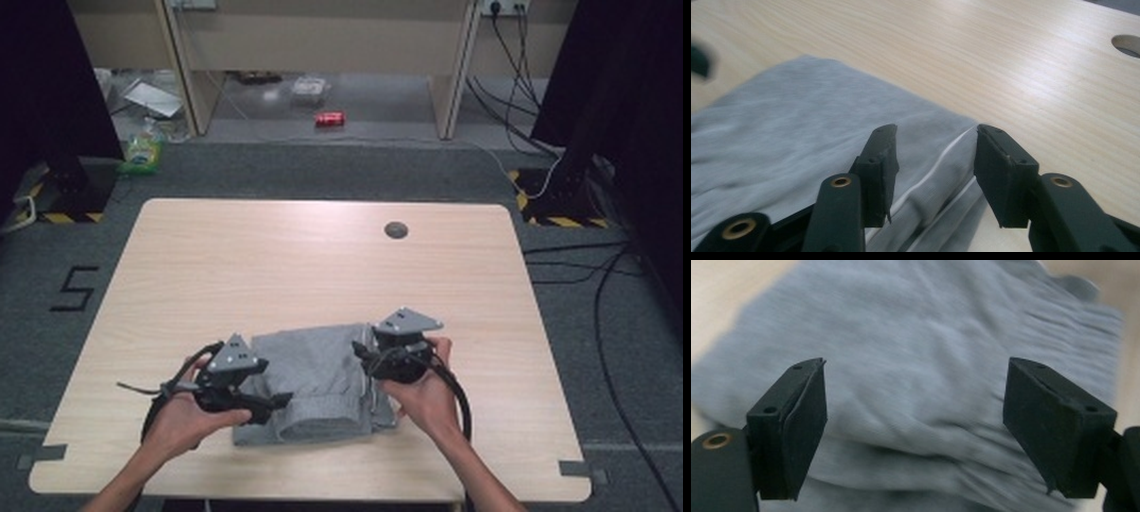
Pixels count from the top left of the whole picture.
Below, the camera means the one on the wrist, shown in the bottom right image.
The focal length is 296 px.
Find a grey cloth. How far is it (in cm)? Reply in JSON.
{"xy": [924, 329], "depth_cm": 18.3}
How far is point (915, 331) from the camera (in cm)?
18.2
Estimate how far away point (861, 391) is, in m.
0.148
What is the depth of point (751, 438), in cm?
6.5
